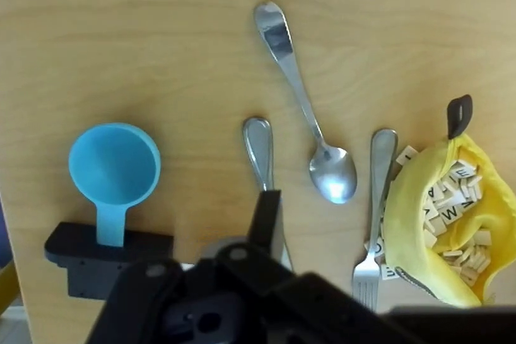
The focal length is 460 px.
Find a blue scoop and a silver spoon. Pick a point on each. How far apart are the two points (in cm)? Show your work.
Blue scoop: pixel (115, 166), depth ≈ 41.0 cm
Silver spoon: pixel (332, 167), depth ≈ 42.8 cm
Difference across the image ≈ 19.2 cm
Depth difference = 42.8 - 41.0 = 1.8 cm
Distance = √(difference across the image² + depth difference²) = √(19.2² + 1.8²) = 19.3 cm
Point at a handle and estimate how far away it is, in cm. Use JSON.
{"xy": [385, 137], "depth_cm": 42.7}
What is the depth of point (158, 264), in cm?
10.7
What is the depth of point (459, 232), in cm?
44.7
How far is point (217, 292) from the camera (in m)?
0.111
